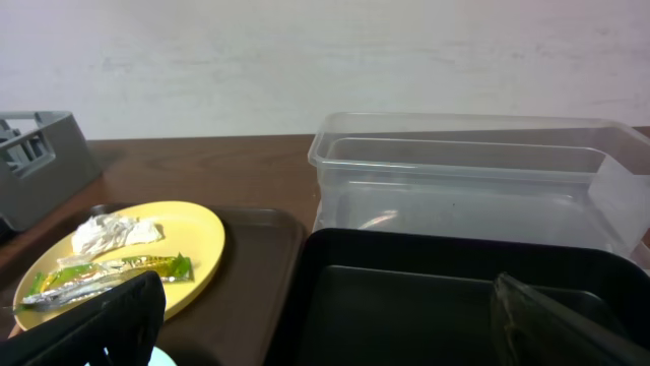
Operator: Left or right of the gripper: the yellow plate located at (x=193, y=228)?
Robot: left
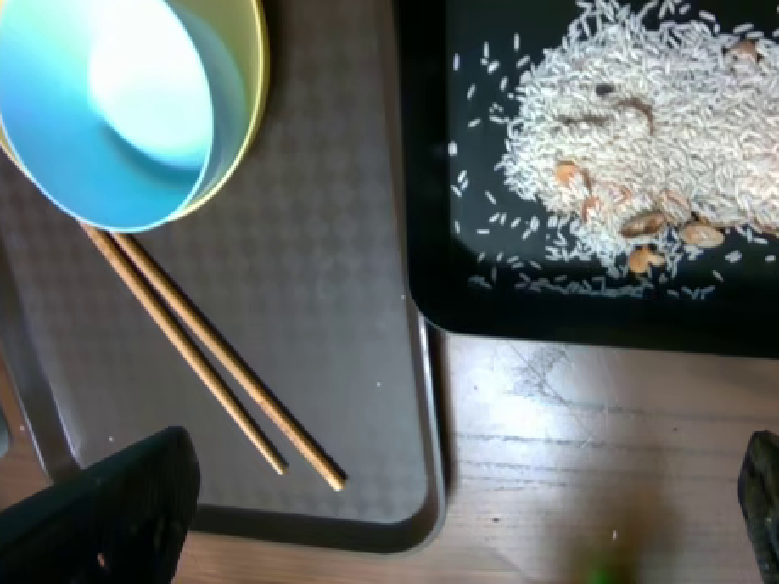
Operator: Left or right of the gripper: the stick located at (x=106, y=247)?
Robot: left
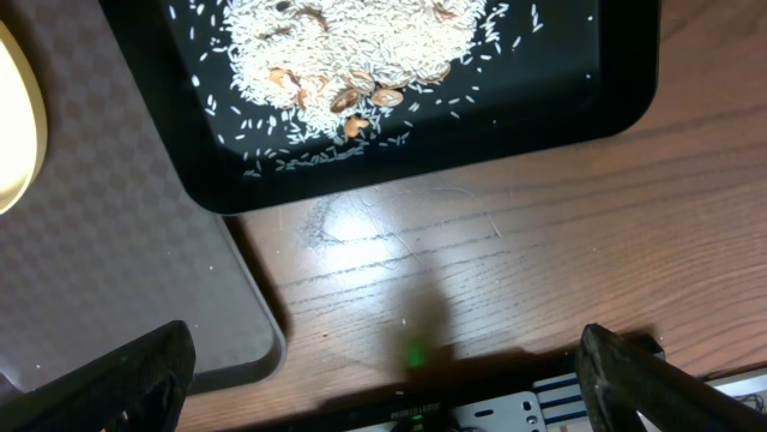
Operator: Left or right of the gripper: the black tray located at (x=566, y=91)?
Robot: right
